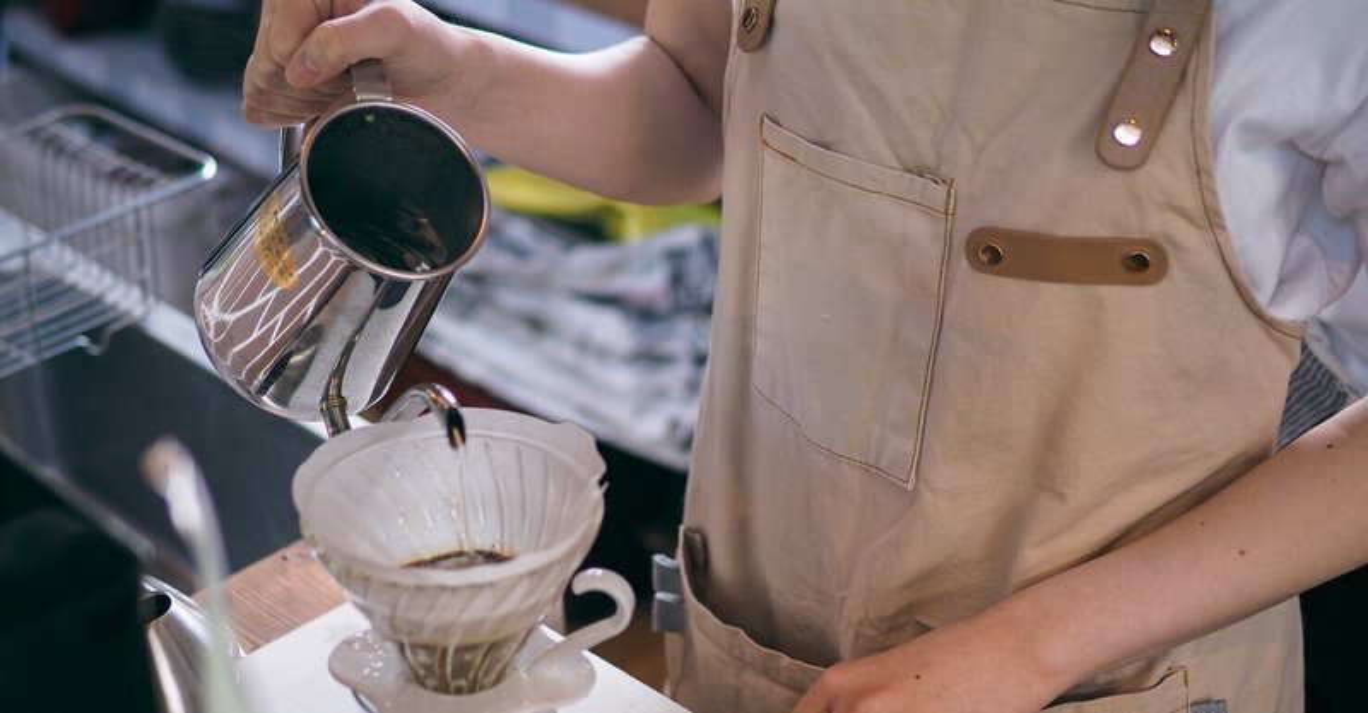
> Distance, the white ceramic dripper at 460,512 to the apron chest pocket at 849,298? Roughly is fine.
202 mm
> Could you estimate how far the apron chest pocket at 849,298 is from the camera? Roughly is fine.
1033 mm
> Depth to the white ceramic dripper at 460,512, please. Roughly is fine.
923 mm
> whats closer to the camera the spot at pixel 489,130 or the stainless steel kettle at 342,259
the stainless steel kettle at 342,259
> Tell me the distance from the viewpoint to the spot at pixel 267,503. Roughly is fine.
1399 mm
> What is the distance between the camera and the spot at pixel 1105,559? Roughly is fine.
998 mm
